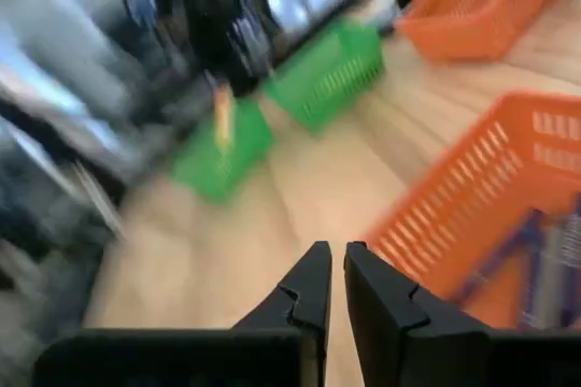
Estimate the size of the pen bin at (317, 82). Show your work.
True span ~ 14.3 cm
Opposite edges: (286, 110), (376, 31)
Span in pixels = sqrt((376 - 286)**2 + (110 - 31)**2) = 120 px
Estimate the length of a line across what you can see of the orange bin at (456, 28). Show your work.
True span ~ 11.9 cm
Opposite edges: (398, 30), (523, 30)
Span in pixels = 523 - 398 = 125 px
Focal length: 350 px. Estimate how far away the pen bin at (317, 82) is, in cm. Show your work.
Distance = focal length * true span / span in pixels = 350 * 14.3 / 120 = 41.7 cm
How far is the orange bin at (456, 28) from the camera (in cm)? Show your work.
Distance = focal length * true span / span in pixels = 350 * 11.9 / 125 = 33.3 cm
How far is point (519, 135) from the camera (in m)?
0.227
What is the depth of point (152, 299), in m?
0.442
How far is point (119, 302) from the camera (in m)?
0.490
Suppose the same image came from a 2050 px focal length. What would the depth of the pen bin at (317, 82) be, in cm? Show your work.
Distance = focal length * true span / span in pixels = 2050 * 14.3 / 120 = 244.3 cm
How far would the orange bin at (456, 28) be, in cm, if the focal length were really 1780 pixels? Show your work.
Distance = focal length * true span / span in pixels = 1780 * 11.9 / 125 = 169.5 cm
